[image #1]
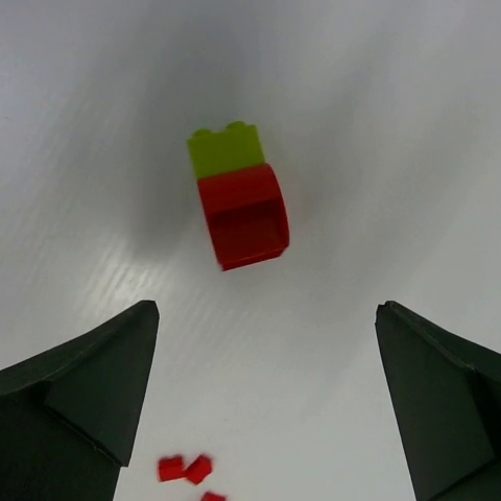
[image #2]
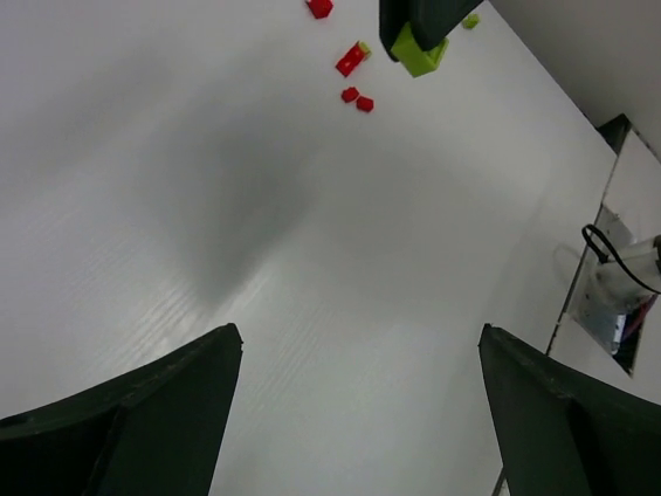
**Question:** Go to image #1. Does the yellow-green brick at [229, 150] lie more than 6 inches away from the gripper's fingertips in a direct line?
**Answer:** no

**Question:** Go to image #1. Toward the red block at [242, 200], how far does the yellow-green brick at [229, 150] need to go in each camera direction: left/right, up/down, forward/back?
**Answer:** 0.3 inches to the right / 1.0 inches down / 0.7 inches back

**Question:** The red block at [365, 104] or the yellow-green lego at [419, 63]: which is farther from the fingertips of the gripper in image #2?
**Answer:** the red block

